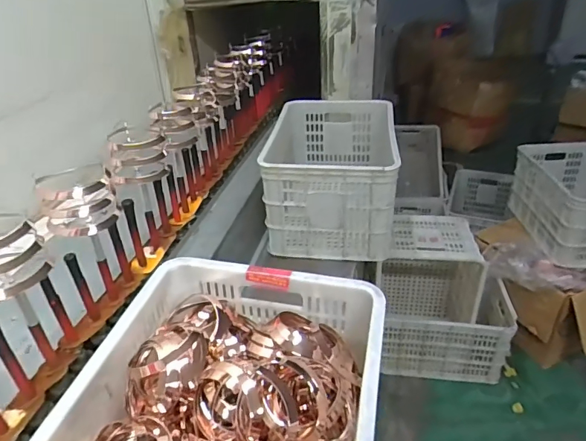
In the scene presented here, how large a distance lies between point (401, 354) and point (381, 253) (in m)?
0.662

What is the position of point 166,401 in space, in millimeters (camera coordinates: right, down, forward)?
(-162, 231, 573)

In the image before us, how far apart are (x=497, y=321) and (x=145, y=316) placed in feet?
4.753

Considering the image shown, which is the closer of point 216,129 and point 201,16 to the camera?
point 216,129

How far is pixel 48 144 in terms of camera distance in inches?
46.56

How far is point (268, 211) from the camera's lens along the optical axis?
119.5cm

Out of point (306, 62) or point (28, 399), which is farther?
point (306, 62)

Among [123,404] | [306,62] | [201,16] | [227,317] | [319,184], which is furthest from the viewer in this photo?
[306,62]

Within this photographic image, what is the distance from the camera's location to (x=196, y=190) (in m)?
1.162

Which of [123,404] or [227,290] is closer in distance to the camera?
[123,404]

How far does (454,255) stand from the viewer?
1.464 metres

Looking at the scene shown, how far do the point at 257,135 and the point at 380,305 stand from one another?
3.306 ft

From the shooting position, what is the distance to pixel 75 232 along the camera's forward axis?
72.4cm

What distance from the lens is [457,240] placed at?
1.526 metres

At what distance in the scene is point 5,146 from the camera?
1060 millimetres

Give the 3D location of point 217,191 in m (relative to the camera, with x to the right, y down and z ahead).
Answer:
(-0.208, -0.079, 1.232)

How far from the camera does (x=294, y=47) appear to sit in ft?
6.565

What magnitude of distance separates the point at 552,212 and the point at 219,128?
46.19 inches

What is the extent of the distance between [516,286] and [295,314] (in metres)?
1.225

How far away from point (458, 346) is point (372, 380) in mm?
1197

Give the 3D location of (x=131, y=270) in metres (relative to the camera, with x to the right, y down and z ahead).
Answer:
(-0.326, 0.101, 0.900)

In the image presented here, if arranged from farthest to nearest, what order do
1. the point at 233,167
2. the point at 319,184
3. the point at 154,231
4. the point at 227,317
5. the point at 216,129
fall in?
the point at 233,167, the point at 216,129, the point at 319,184, the point at 154,231, the point at 227,317

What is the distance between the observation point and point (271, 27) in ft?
5.557
